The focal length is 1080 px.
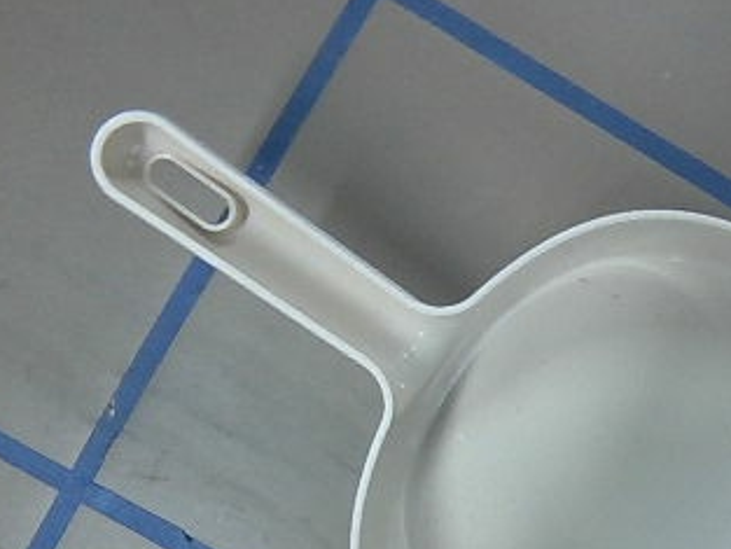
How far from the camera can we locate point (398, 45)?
45.8 centimetres

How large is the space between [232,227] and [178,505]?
0.393ft

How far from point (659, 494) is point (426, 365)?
0.111 metres

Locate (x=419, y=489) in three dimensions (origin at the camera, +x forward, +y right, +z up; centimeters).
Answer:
(43.6, 2.1, -8.7)

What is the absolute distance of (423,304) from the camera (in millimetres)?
434

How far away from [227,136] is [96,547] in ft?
0.572

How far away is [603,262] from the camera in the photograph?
44.1 centimetres

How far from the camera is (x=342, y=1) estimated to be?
46.3 centimetres

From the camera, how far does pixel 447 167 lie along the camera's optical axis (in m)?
0.450

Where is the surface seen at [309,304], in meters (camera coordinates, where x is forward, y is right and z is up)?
(0.417, -0.021, -0.012)

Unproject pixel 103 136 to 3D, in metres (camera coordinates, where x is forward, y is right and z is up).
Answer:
(0.403, -0.091, 0.048)

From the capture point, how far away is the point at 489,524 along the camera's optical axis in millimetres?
436

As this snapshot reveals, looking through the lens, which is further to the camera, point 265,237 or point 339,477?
point 339,477

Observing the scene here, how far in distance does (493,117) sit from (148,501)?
0.689 feet

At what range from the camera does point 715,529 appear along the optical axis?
42.3cm

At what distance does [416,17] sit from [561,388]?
6.47 inches

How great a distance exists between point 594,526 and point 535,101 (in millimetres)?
178

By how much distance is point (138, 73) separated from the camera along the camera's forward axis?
18.36 inches

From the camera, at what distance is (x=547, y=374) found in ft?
1.436

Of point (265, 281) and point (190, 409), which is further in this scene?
point (190, 409)
